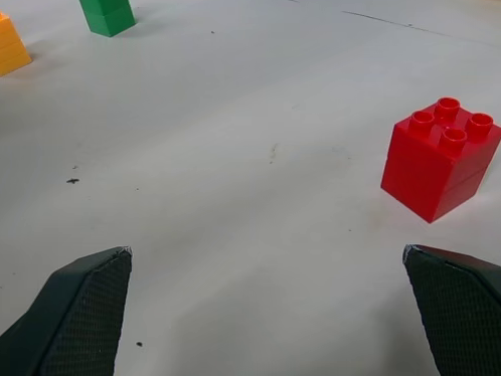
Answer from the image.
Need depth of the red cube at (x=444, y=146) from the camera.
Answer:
Around 154 mm
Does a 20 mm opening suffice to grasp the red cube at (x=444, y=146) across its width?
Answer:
No
